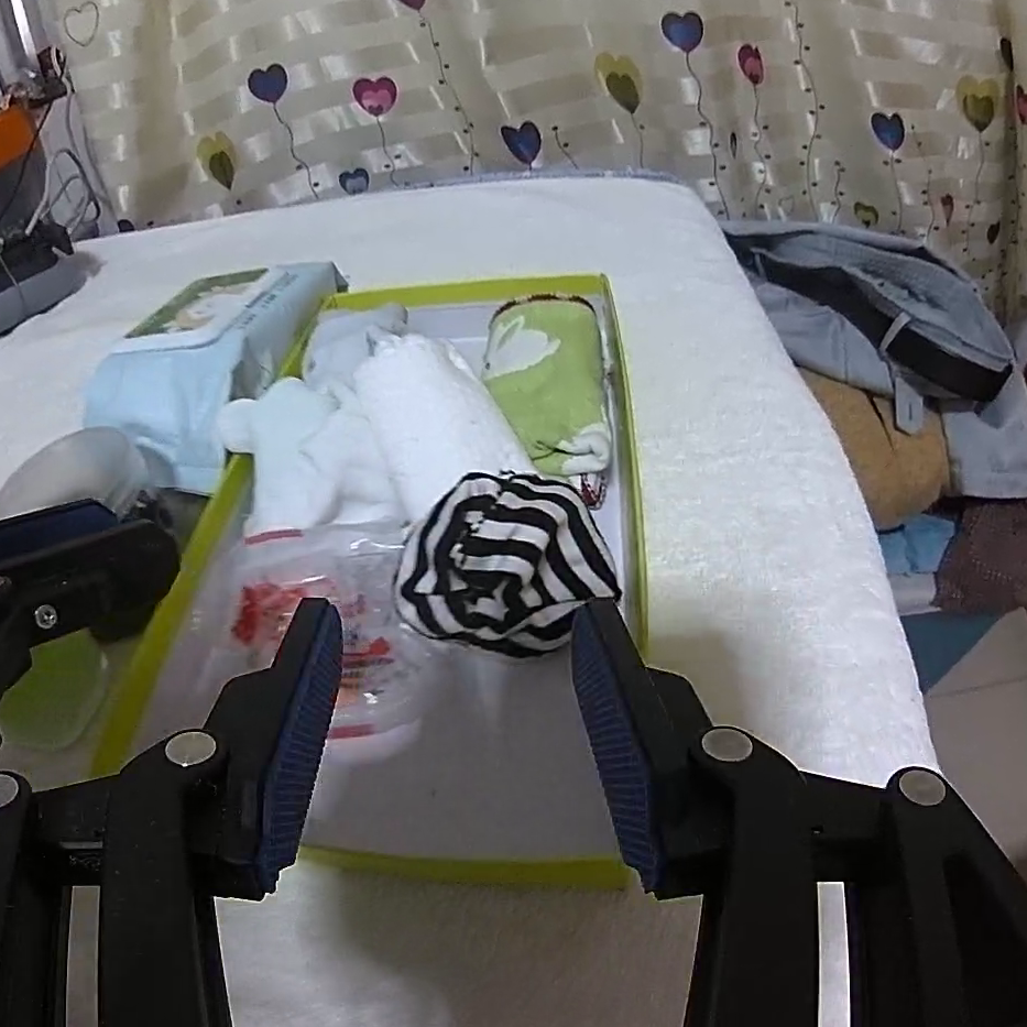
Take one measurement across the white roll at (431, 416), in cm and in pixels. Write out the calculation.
Real size ≈ 4.3 cm
Opposite edges: (377, 441), (486, 391)
Apparent size = √((486 − 377)² + (441 − 391)²) = 120 px
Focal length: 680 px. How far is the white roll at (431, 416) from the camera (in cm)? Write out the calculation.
Depth = focal length × real size / apparent size = 680 × 4.3 / 120 = 24.4 cm
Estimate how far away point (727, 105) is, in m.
0.651
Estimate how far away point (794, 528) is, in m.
0.229
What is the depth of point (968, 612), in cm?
54.9
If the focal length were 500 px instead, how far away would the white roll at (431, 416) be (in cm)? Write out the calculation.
Depth = focal length × real size / apparent size = 500 × 4.3 / 120 = 17.9 cm
